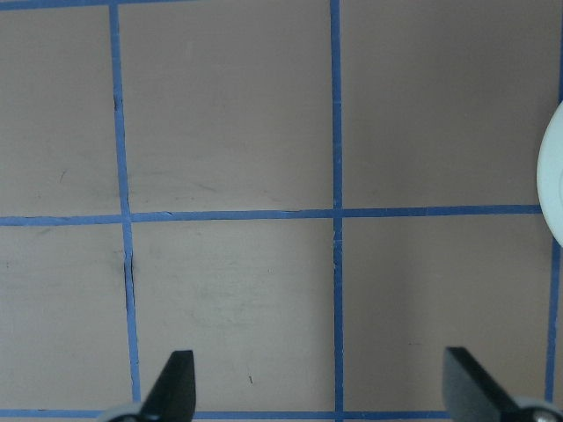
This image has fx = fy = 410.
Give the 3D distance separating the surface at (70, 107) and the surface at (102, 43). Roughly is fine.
~8 centimeters.

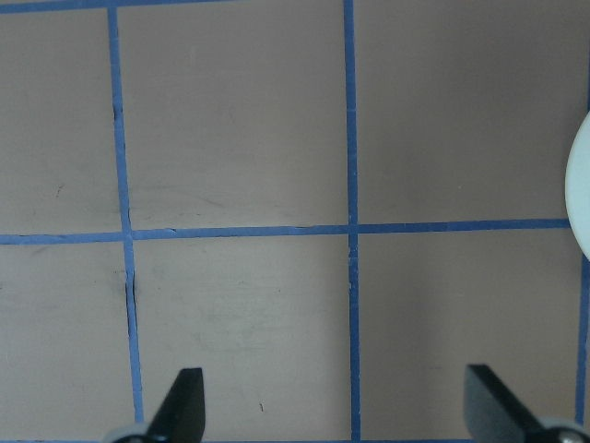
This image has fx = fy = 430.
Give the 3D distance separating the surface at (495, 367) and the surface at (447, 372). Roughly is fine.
~5 centimeters.

